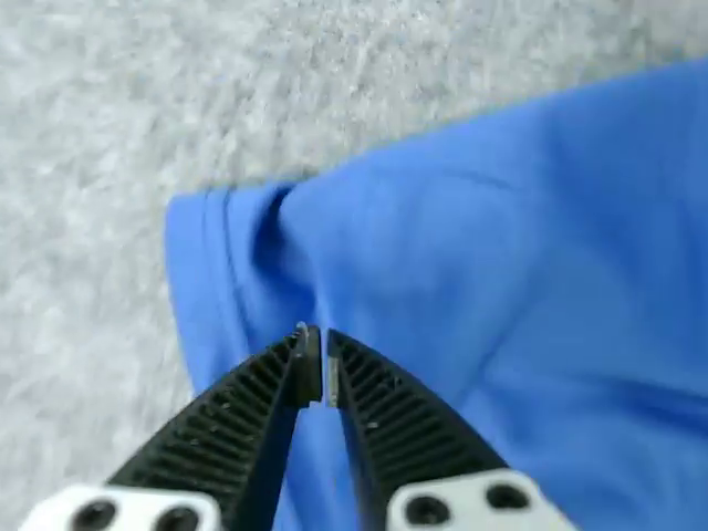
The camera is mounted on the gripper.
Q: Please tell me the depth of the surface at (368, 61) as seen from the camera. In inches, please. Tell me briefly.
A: Depth: 5.9 in.
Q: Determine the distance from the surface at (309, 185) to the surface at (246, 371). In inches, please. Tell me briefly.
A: 2.5 in
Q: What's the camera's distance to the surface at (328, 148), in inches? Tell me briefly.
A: I'd say 6.1 in.
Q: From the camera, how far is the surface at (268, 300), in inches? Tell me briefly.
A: Depth: 6.0 in.
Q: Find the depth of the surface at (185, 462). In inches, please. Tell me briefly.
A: The depth is 3.3 in.
